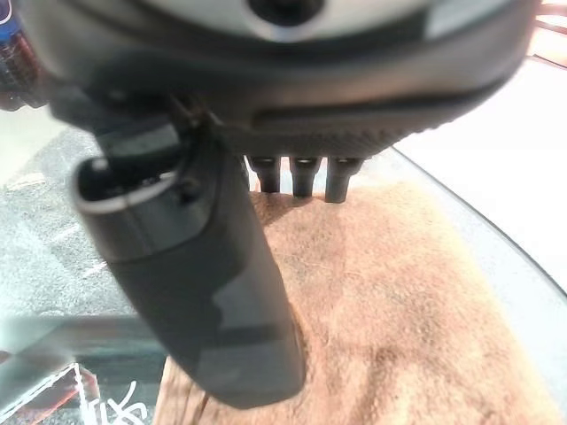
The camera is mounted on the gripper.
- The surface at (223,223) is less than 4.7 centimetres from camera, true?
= Nope
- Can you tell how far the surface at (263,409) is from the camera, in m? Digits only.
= 0.112
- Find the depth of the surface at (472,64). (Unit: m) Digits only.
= 0.047
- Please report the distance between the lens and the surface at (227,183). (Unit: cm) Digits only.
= 6.2
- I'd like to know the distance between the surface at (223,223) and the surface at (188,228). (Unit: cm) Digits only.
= 0.8
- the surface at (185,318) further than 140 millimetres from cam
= Nope
